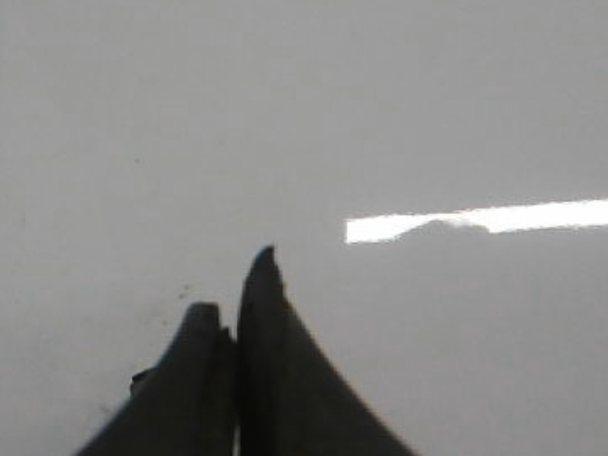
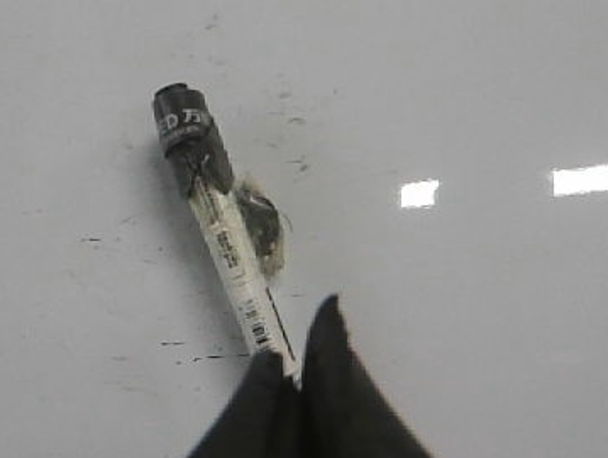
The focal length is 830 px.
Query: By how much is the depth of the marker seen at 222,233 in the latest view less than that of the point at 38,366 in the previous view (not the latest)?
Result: 5.4 cm.
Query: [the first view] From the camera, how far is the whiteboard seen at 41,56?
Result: Approx. 35.5 cm.
